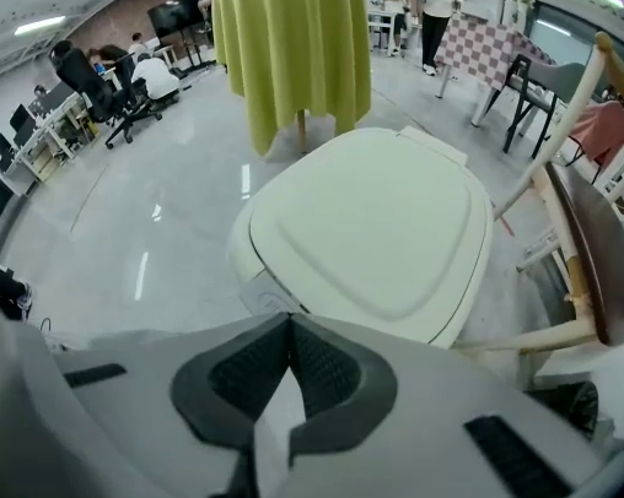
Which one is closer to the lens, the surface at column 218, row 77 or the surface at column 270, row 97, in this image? The surface at column 270, row 97
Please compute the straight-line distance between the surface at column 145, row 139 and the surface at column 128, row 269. About 1330 millimetres
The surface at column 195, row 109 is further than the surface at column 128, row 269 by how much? About 638 millimetres
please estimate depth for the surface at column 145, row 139 About 1061 millimetres
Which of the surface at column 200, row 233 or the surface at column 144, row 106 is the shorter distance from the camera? The surface at column 200, row 233
